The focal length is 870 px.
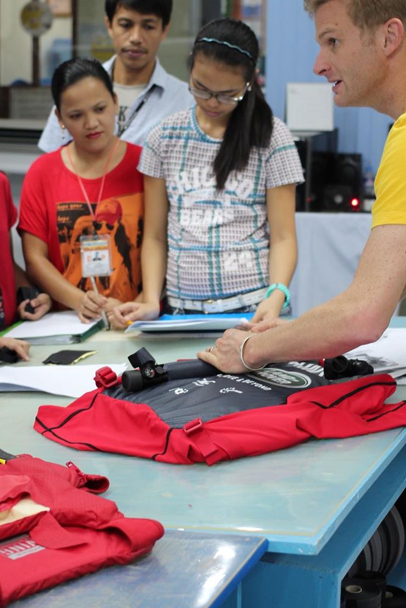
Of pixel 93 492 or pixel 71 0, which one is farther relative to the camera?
pixel 71 0

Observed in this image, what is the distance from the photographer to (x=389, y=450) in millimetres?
1478

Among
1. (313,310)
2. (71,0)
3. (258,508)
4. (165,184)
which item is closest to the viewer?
(258,508)

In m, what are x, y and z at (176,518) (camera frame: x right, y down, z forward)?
(-0.04, 0.30, 1.23)

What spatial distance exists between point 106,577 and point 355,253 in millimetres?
3159

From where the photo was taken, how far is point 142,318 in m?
2.30

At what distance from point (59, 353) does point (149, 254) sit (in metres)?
0.49

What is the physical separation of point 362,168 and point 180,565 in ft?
12.7

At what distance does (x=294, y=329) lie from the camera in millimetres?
1631

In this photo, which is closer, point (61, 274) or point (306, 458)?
point (306, 458)

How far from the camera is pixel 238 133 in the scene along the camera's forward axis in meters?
2.33

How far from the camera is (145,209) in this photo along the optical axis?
2.47 meters

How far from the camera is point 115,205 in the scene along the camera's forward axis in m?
2.49

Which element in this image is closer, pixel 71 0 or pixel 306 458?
pixel 306 458

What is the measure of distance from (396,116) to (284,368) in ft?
1.83

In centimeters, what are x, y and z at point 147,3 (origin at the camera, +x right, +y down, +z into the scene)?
(-19, -100, 288)

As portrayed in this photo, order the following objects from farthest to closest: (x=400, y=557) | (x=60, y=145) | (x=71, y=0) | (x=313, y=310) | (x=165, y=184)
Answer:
(x=71, y=0) → (x=60, y=145) → (x=165, y=184) → (x=400, y=557) → (x=313, y=310)

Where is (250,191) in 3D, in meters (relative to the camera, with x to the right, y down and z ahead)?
(0.13, -0.30, 2.34)

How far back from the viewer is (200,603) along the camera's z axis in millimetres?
993

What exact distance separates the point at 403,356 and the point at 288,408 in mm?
555

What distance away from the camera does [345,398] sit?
1.61 meters

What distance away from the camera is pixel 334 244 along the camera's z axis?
161 inches

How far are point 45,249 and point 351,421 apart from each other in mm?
1272
